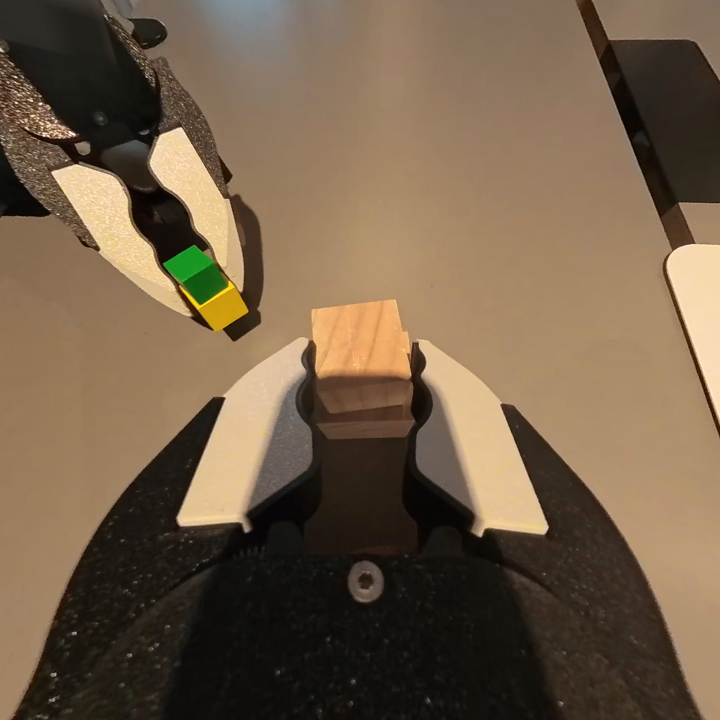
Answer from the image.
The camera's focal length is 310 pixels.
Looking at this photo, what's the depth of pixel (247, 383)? Estimated at 9.6cm.
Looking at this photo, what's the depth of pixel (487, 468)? Estimated at 7.0cm.
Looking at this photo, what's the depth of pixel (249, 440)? Estimated at 7.7cm.
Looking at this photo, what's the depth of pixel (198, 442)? Estimated at 7.6cm.
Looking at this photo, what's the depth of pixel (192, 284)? Estimated at 17.0cm.
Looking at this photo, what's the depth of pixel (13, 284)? Estimated at 25.9cm.
